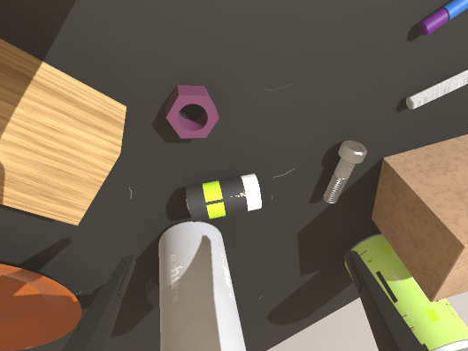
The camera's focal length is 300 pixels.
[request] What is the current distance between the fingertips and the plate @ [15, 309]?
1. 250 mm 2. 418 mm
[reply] 1.
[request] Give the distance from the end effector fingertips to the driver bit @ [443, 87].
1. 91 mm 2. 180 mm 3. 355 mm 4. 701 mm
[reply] 2.
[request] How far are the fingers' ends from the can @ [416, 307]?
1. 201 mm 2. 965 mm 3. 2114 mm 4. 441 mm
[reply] 1.
